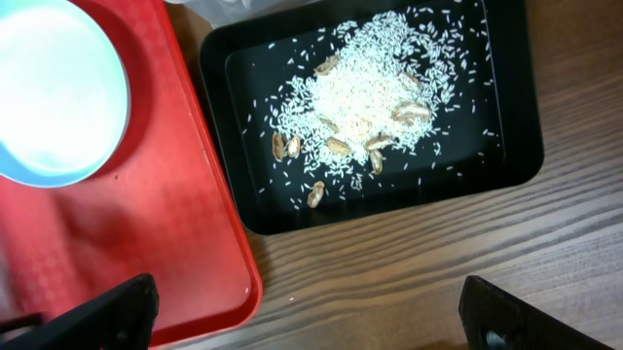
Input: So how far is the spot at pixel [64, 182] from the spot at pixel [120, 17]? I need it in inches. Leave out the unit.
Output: 6.9
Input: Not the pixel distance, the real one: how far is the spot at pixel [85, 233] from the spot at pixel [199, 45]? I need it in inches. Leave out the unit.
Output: 9.4
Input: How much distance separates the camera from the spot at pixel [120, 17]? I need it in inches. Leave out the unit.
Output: 12.1
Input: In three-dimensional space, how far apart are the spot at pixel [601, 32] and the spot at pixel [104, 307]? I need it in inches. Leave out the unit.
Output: 16.0
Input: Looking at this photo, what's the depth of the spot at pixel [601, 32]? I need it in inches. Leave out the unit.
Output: 11.1
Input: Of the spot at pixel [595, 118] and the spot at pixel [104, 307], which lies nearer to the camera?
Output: spot at pixel [104, 307]
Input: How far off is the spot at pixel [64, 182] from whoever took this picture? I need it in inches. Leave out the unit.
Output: 12.6
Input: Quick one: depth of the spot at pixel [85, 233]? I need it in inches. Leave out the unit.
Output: 13.4
